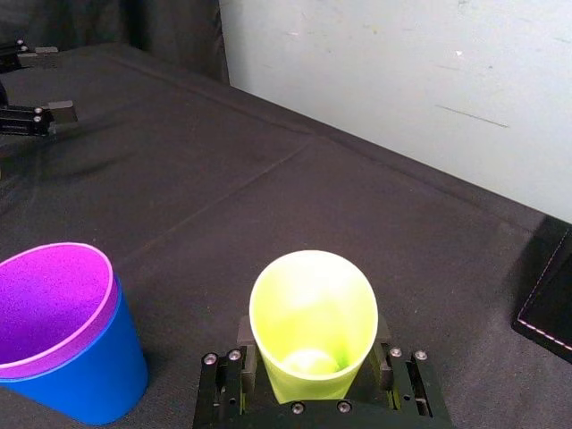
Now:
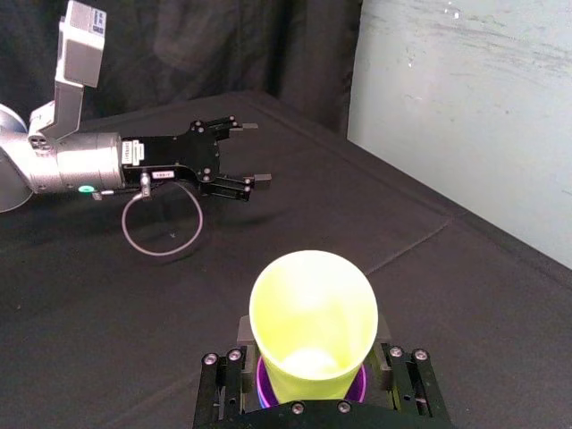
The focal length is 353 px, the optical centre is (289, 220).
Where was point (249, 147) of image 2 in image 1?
[97, 98]
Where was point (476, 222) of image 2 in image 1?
[341, 137]
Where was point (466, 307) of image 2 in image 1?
[321, 217]
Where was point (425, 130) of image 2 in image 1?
[307, 67]
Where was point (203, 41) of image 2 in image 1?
out of view
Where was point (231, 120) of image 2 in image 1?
[20, 44]
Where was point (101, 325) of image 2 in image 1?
out of view
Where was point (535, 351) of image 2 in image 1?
[388, 248]
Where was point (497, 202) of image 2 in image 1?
[384, 130]
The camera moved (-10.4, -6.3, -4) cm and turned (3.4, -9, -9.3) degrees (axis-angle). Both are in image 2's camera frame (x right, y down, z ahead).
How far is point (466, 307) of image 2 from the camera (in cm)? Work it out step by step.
Match in image 1: (321, 217)
Lens distortion: small
Corrected for the turn = (321, 217) rotated by (-3.4, 9, 9.3) degrees = (376, 248)
Parallax in x = 376 - 466 = -90 px
Pixels from centre = 376 - 289 = 87 px
Depth = (focal length * move right - pixels from centre * move ahead) / parallax = (353 * (-10.4) - 87 * (-4)) / (-90) = (-3671.2 - (-348)) / (-90) = -3323.2 / (-90) = 36.9 cm
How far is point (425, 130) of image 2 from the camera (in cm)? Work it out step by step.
Match in image 1: (307, 67)
Lens distortion: small
Corrected for the turn = (307, 67) rotated by (-3.4, 9, 9.3) degrees = (385, 97)
Parallax in x = 385 - 425 = -40 px
Pixels from centre = 385 - 289 = 96 px
Depth = (focal length * move right - pixels from centre * move ahead) / parallax = (353 * (-10.4) - 96 * (-4)) / (-40) = (-3671.2 - (-384)) / (-40) = -3287.2 / (-40) = 82.2 cm
